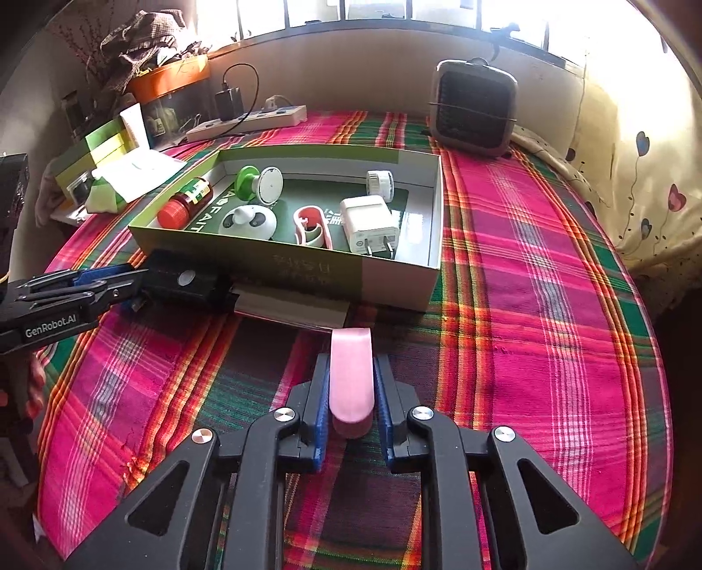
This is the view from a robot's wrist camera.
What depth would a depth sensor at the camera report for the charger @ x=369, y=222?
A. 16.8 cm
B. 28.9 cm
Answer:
A
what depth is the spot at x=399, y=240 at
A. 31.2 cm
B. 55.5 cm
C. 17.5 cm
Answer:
C
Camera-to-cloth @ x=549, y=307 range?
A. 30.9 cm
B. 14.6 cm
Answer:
B
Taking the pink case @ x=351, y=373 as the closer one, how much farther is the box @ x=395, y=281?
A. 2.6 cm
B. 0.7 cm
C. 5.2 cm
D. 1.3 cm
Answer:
A
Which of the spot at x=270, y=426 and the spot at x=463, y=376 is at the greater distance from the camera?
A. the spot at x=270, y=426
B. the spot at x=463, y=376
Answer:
B
